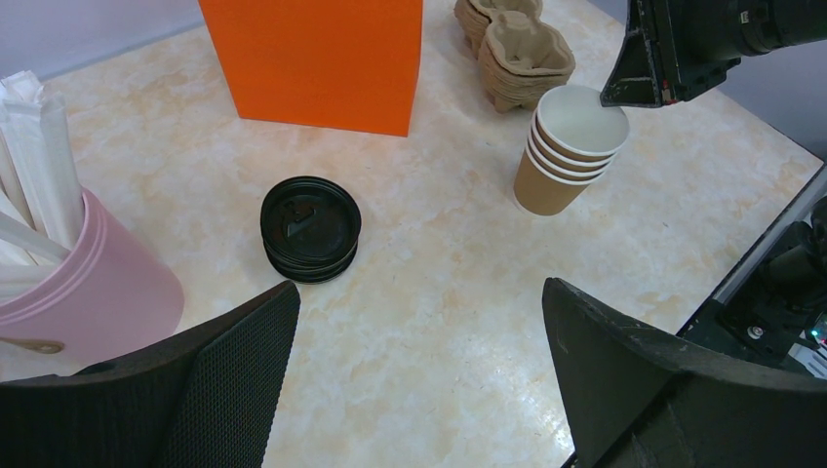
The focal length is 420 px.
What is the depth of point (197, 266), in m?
0.42
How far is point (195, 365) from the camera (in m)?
0.08
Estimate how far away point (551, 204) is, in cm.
46.2
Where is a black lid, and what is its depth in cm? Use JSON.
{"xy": [311, 216], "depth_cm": 40.8}
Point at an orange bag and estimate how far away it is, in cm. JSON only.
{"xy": [320, 58], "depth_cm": 43.5}
